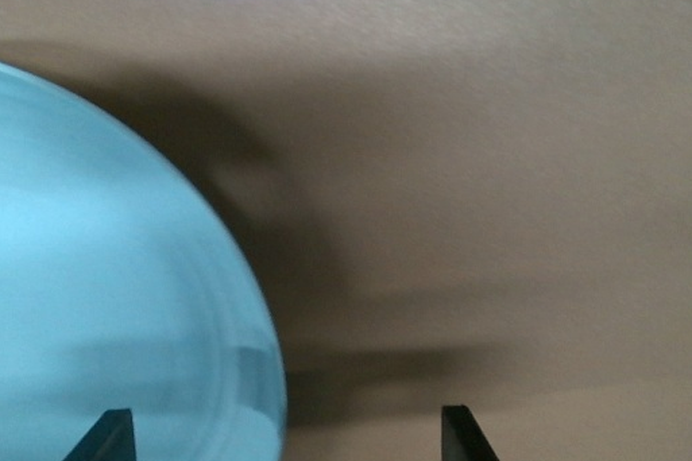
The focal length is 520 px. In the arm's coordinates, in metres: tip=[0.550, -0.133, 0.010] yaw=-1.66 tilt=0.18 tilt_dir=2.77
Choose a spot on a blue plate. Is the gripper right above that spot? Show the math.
Blue plate: pixel (51, 303)
Going straight down, the gripper lands at: (295, 380)
Error right in the image ≈ -0.081 m
Error up in the image ≈ 0.030 m
Image right, in the arm's axes = (cos(yaw), sin(yaw)) = (cos(-1.66), sin(-1.66)) = (-0.089, -0.996)
Image up, in the arm's axes = (-sin(yaw), cos(yaw)) = (0.996, -0.089)
Move = error right × image right + error up × image up = -0.081 × (-0.089, -0.996) + 0.030 × (0.996, -0.089) = (0.037, 0.078) m
Target = tip + move = (0.550, -0.133) + (0.037, 0.078) = (0.587, -0.055) m
Distance to move = √(0.037² + 0.078²) = 0.086 m
Lined up (within 0.02 m)? 0.086 ≥ 0.02, so no
